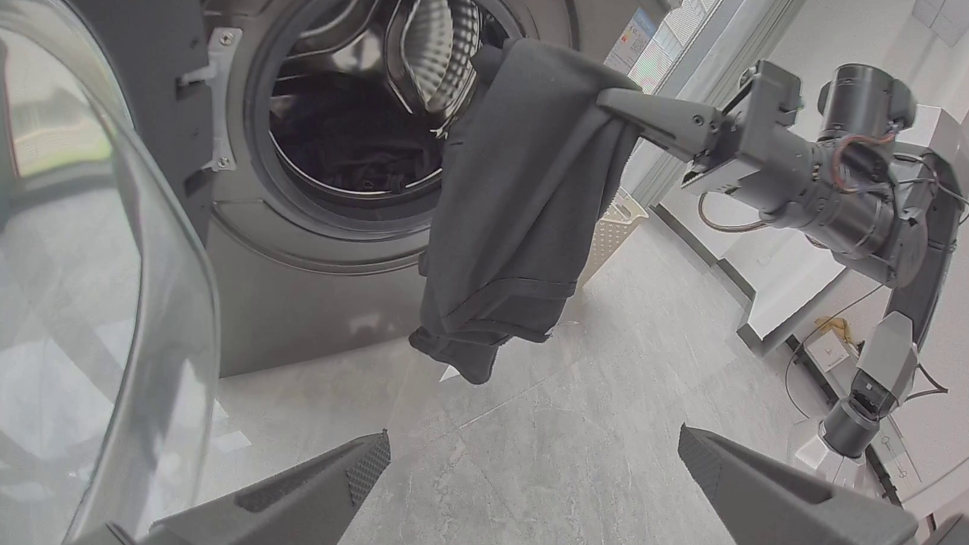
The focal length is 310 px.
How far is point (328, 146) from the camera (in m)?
0.40
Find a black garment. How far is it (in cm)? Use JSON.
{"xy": [534, 158], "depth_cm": 18.3}
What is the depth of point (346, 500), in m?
0.07
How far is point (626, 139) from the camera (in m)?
0.18
